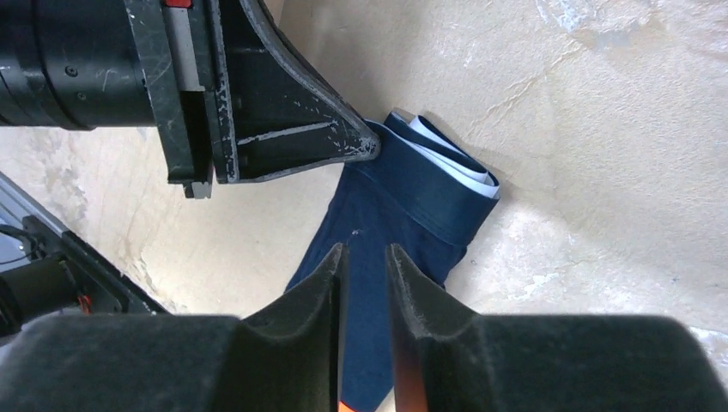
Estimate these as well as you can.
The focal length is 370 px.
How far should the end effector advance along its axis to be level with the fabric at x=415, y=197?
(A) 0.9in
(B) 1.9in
B
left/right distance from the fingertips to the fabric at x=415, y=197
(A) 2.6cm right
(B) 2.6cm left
A
